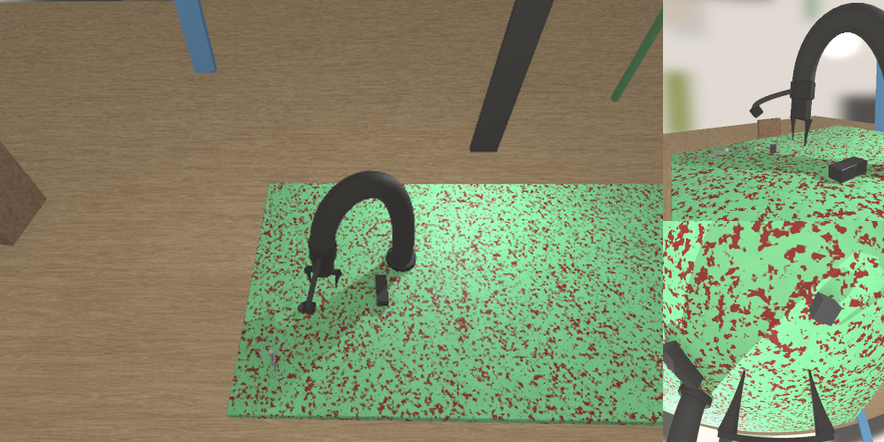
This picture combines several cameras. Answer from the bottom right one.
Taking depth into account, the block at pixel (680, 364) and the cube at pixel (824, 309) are 0.209 m apart.
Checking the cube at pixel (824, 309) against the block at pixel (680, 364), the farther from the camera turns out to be the block.
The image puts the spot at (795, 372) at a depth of 0.187 m.
